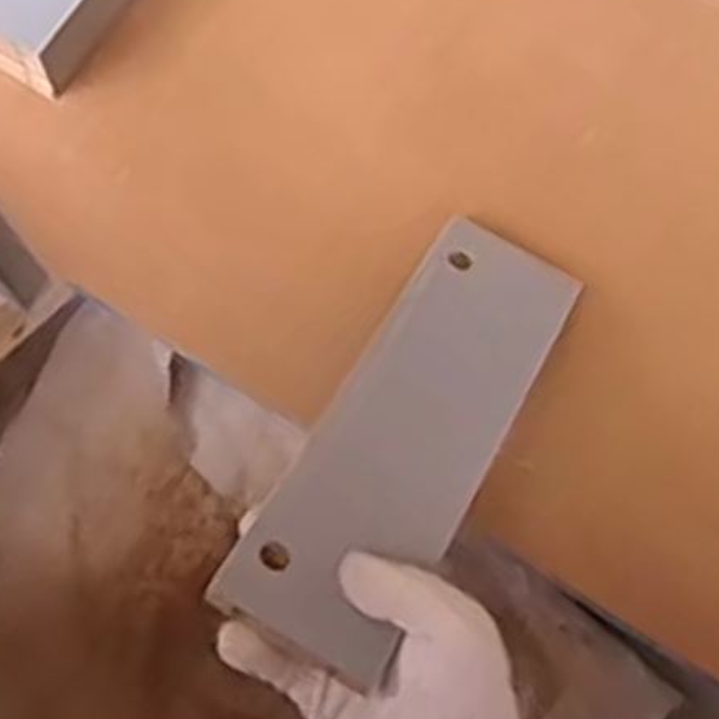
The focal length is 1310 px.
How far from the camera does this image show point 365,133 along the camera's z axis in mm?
758

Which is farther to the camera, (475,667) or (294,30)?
(294,30)

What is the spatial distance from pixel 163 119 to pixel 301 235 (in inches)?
4.27

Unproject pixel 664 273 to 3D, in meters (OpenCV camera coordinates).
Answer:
(0.175, -0.050, 0.757)

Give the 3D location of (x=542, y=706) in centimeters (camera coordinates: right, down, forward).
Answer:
(11.0, 20.7, 82.3)

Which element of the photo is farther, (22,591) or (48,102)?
(22,591)

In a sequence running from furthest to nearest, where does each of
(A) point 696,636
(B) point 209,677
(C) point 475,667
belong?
(B) point 209,677 → (A) point 696,636 → (C) point 475,667

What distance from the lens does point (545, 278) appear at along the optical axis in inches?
28.40

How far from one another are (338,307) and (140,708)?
27.5 centimetres

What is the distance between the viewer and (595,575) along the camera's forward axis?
0.75 m

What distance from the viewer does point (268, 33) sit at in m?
0.77

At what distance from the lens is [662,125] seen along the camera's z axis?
763mm

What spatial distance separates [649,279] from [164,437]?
12.88 inches

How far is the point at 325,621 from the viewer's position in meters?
0.59

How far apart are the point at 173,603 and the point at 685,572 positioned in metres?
0.31

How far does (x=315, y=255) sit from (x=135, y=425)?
19.1 centimetres

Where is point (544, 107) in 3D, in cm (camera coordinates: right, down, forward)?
(10.8, -14.8, 75.7)

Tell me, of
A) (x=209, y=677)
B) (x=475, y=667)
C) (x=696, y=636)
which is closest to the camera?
(x=475, y=667)

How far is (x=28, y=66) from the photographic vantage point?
0.74m

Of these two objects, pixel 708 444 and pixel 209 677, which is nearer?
pixel 708 444

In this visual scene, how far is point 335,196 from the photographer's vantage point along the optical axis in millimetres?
758

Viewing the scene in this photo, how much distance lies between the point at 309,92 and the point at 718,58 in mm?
247

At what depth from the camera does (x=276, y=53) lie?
0.77 metres
